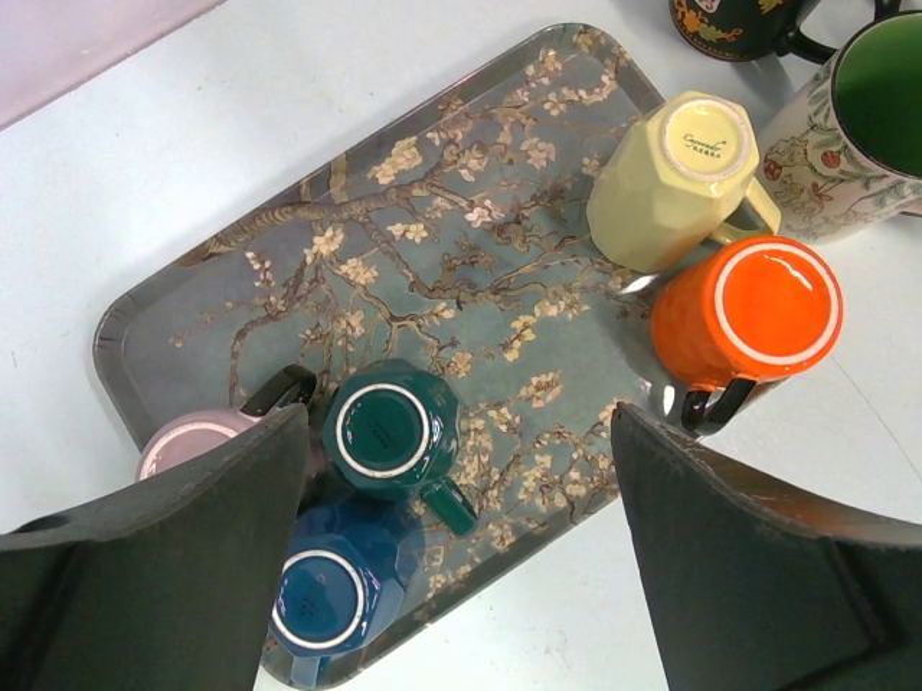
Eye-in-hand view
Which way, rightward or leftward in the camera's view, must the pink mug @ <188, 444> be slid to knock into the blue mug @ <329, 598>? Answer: rightward
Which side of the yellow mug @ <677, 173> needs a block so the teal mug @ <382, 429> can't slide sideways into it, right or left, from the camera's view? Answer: left
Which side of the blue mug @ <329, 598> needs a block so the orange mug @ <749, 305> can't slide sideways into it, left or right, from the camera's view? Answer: right
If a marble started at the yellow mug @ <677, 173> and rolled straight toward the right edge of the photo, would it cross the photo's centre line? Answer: no
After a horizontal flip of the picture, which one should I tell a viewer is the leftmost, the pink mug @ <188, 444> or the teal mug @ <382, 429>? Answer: the teal mug
